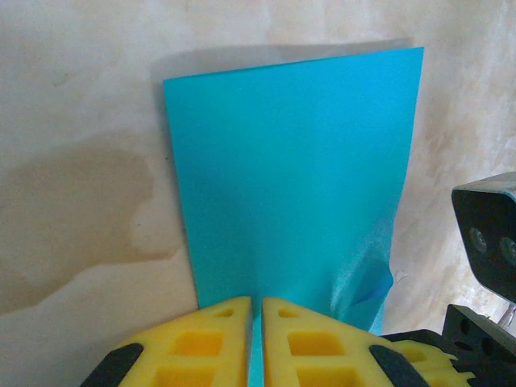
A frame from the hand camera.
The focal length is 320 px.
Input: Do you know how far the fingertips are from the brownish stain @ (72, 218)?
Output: roughly 58 millimetres
